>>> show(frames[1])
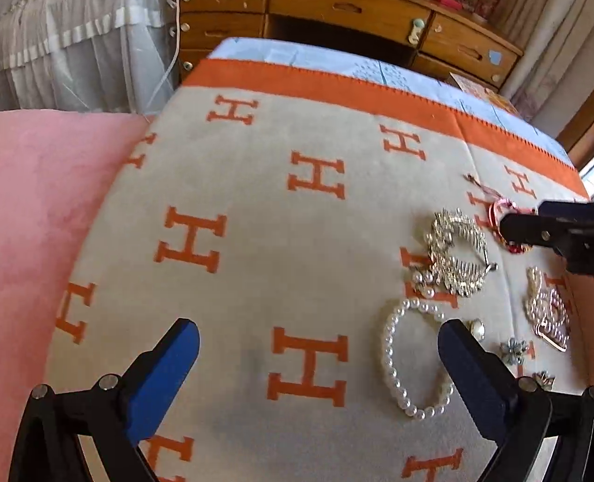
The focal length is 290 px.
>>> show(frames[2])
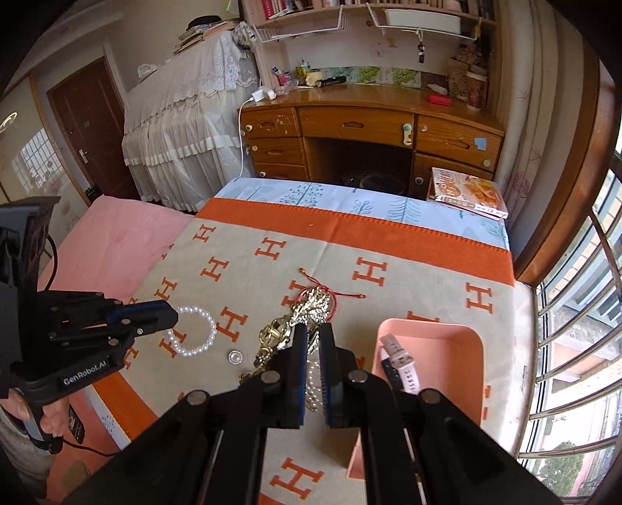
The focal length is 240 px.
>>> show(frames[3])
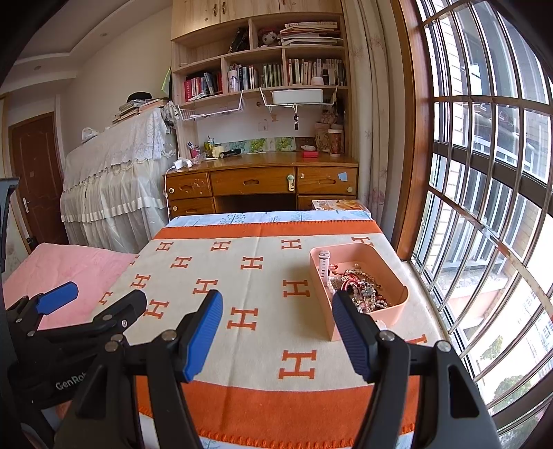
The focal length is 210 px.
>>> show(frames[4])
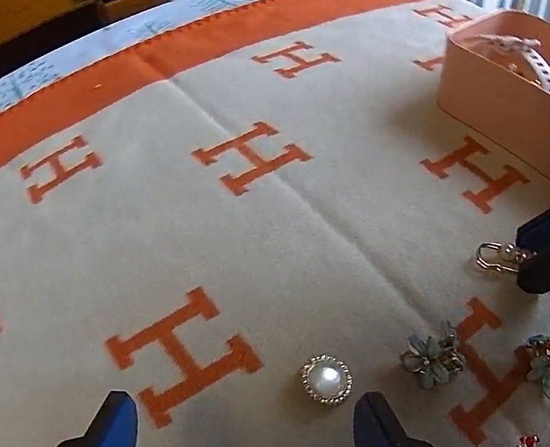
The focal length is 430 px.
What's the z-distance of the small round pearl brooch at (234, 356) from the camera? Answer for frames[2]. 11.5 in
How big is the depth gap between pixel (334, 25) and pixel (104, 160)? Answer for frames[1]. 14.3 in
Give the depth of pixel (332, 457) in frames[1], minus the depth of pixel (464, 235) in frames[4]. -2.1 in
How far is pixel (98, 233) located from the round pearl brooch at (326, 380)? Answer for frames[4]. 5.0 in
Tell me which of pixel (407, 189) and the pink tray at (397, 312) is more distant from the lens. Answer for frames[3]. pixel (407, 189)
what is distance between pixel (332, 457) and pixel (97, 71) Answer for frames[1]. 52.5 in
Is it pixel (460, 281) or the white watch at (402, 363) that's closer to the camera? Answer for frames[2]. the white watch at (402, 363)
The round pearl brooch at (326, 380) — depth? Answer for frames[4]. 5.7 in
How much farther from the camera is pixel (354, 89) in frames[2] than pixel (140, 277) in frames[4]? 28.3 in
